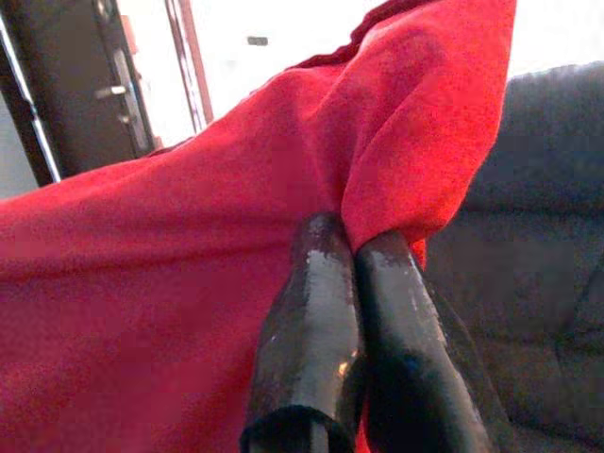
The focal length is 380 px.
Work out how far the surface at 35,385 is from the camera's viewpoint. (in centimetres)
10.7 centimetres
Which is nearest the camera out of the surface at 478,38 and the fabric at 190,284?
The surface at 478,38
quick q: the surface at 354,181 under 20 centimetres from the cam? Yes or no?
Yes
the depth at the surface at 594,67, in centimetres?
47.4 centimetres
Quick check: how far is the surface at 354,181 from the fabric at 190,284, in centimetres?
5.7 centimetres
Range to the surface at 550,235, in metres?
0.501 metres
